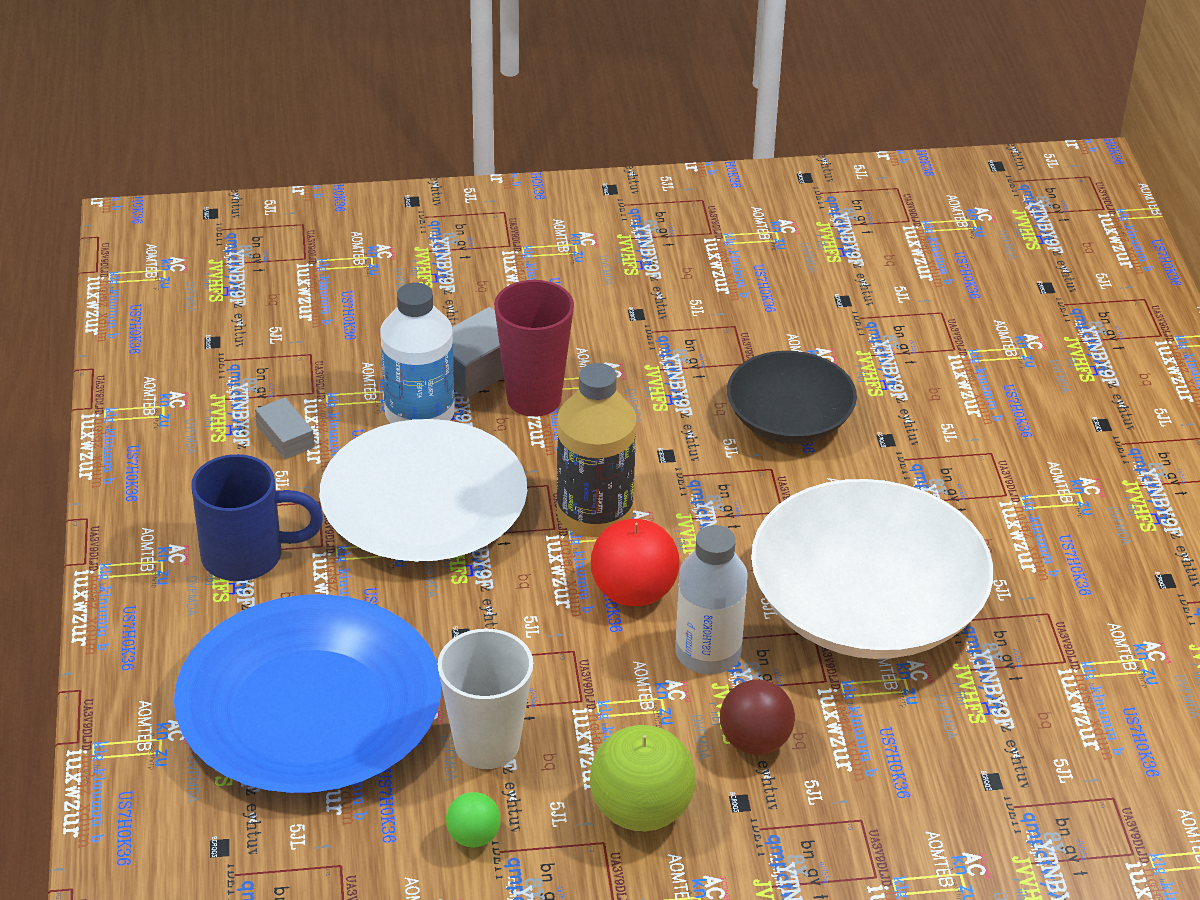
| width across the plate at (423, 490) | 0.6 feet |
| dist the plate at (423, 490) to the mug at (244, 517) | 0.6 feet |
